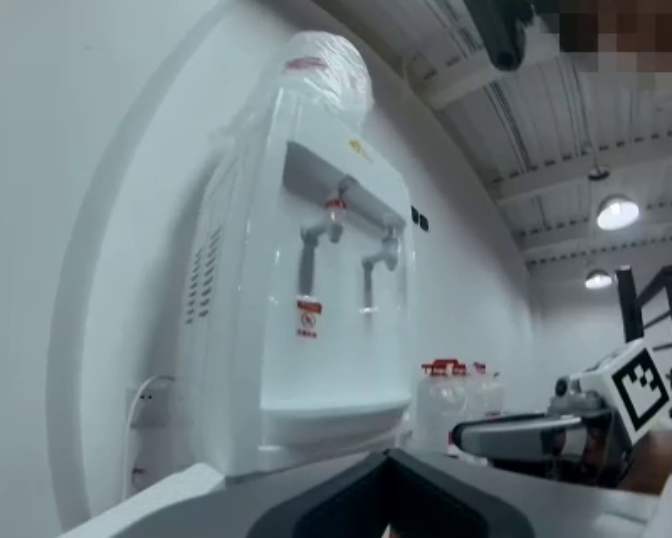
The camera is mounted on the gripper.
**Question:** Distance from camera to the point at [556, 279] minus distance to the point at [439, 239]: what is it in feet? Just the number.
**Answer:** 10.6

**Question:** Distance from camera to the point at [459, 258] minus distance to the point at [362, 163]: what is it in feet? Just the number.
**Answer:** 4.9

**Question:** Distance from camera to the point at [330, 157] minus distance to the point at [506, 427]: what is it in feet? Just the number.
**Answer:** 0.6

**Question:** Where along the depth axis is the point at [499, 222], counting from the camera in feet? Just the number.
**Answer:** 11.5

